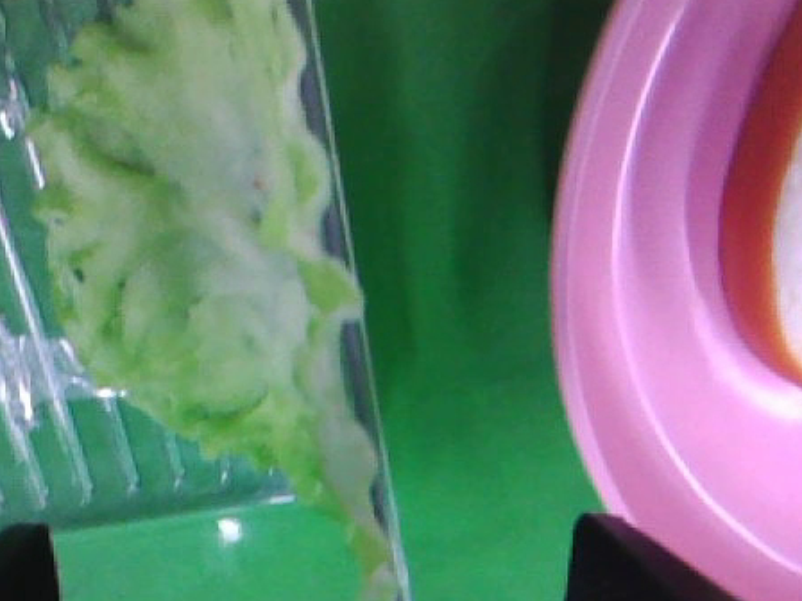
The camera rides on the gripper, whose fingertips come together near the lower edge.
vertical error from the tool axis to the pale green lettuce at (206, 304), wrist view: 1.7 cm up
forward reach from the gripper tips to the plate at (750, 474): 6.0 cm
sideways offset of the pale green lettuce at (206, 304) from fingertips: 2.0 cm to the left
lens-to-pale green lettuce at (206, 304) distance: 18.1 cm
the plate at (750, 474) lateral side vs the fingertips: right
